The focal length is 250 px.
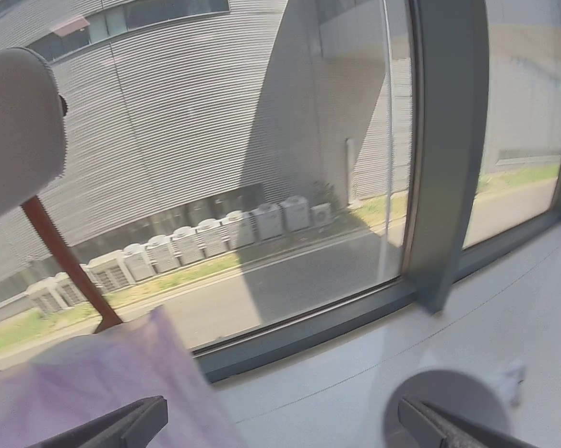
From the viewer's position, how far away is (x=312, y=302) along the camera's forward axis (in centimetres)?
73.6

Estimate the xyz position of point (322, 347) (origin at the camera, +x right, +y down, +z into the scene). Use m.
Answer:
(0.126, 0.354, 0.661)

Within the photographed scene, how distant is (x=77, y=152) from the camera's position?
0.408 m

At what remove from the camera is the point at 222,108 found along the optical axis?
0.481 metres

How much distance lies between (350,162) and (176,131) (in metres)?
0.398

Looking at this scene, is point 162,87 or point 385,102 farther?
point 385,102

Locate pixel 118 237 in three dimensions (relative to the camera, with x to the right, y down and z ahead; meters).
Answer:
(-0.357, 0.016, 0.495)

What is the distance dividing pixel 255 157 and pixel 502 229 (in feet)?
4.110

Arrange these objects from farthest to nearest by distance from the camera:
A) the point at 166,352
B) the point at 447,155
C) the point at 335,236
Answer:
the point at 335,236 → the point at 447,155 → the point at 166,352

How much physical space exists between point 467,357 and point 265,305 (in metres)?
0.612

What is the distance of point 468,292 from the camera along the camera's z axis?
0.756m

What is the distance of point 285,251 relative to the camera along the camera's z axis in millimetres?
649

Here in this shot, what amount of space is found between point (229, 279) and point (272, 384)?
1.012 feet

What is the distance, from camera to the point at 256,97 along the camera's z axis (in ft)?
1.617

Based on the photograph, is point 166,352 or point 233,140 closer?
point 166,352

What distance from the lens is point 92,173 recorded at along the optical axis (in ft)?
1.417

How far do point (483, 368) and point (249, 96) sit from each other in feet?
2.900

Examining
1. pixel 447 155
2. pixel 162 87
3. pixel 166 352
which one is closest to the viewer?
pixel 166 352

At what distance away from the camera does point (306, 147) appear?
1.859 feet

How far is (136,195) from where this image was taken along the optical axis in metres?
0.481

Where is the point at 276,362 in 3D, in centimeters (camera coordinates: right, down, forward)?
(-1.0, 38.8, 63.0)

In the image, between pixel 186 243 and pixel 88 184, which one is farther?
pixel 186 243

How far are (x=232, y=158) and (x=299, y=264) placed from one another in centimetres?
32.9
